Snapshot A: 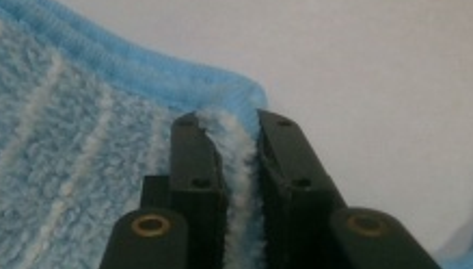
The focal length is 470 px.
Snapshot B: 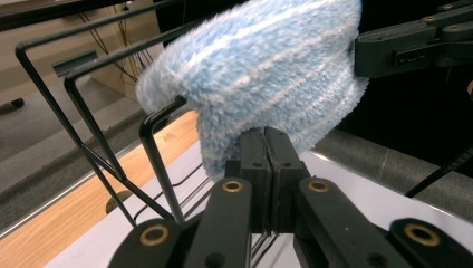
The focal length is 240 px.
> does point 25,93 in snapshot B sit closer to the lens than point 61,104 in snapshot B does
Yes.
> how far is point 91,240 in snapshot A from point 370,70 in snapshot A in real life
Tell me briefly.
Somewhere around 9.4 centimetres.
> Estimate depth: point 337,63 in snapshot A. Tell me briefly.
Somewhere near 14.4 centimetres.
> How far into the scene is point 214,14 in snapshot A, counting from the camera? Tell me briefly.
14.3 centimetres or so.
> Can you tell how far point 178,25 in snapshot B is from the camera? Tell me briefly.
Roughly 121.4 centimetres from the viewpoint.
